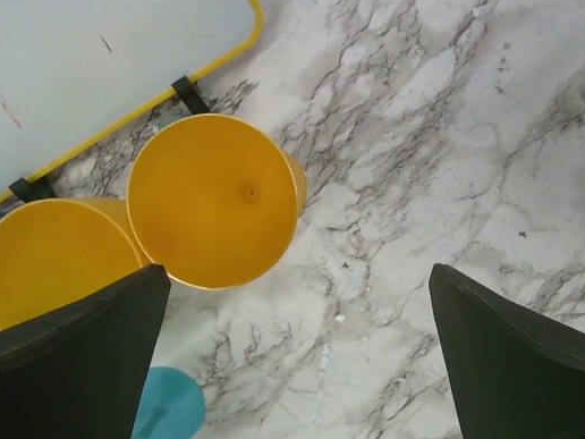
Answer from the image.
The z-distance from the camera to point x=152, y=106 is 34.9 centimetres.
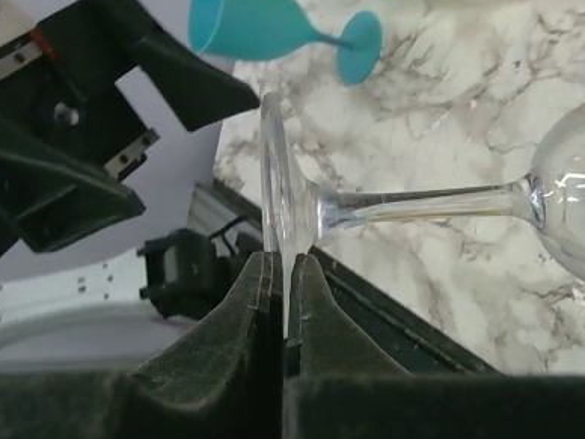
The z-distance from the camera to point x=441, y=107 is 48.1 centimetres.
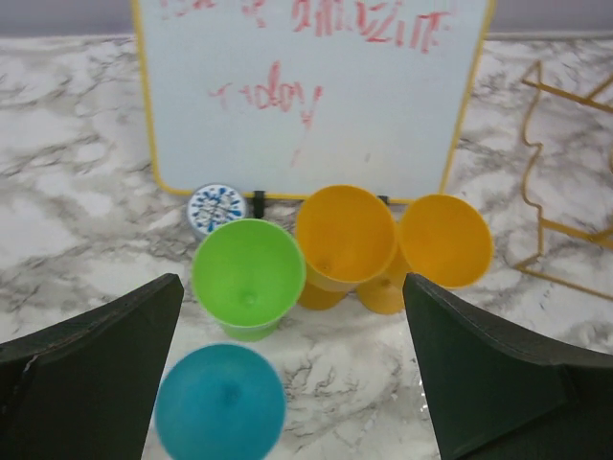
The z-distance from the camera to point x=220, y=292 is 33.1 centimetres.
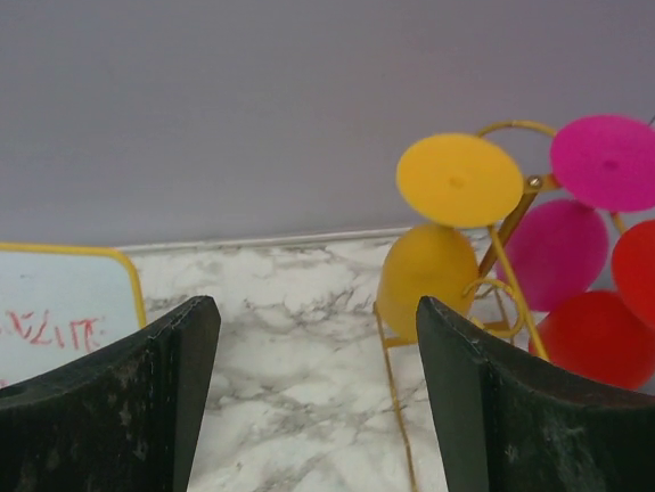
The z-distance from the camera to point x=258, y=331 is 59.0 centimetres.
